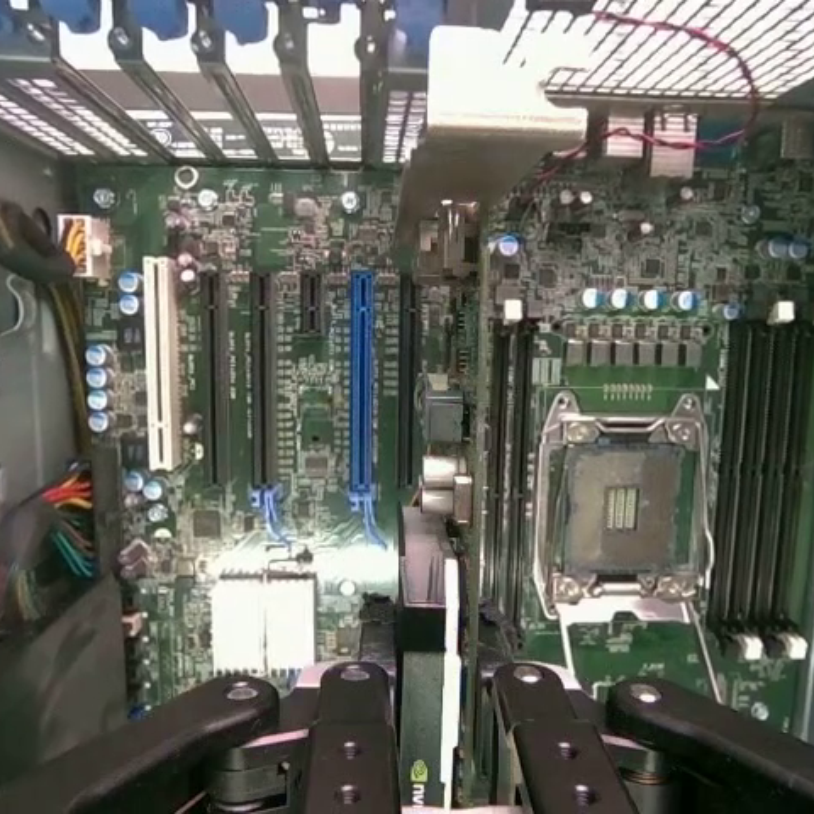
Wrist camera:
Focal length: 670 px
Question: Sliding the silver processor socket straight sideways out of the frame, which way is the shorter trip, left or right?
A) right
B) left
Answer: A

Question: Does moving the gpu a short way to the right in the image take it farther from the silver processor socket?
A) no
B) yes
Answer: A

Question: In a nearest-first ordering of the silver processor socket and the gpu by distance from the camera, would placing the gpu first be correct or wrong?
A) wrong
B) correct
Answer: B

